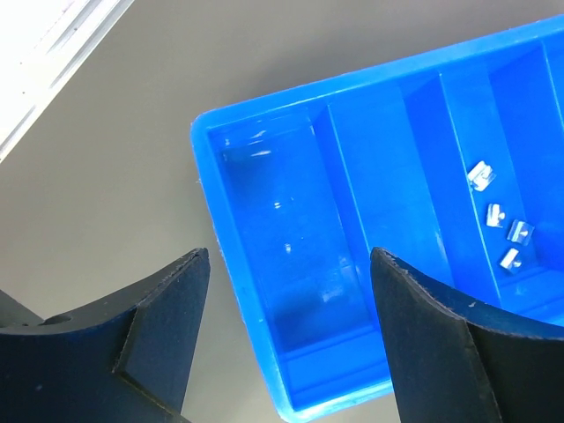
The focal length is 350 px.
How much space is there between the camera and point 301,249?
29.0 centimetres

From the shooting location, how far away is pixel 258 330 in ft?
0.685

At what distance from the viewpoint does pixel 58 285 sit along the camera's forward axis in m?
0.277

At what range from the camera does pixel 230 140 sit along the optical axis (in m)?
0.262

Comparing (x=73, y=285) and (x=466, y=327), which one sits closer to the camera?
(x=466, y=327)

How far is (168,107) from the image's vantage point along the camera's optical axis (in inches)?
11.12

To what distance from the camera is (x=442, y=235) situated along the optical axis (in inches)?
11.68

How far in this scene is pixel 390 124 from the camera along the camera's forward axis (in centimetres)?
29.2

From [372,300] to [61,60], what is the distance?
0.338 meters

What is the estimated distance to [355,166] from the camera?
0.957 ft

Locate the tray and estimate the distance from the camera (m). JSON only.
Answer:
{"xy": [259, 352], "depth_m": 0.209}

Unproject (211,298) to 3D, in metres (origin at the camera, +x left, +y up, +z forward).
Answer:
(0.063, -0.072, 0.288)

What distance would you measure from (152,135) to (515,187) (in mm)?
317

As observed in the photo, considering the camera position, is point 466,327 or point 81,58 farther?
point 81,58

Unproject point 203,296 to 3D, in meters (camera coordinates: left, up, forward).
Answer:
(0.034, -0.035, 0.141)

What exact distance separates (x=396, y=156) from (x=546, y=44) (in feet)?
0.412

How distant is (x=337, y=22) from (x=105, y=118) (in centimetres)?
21.0
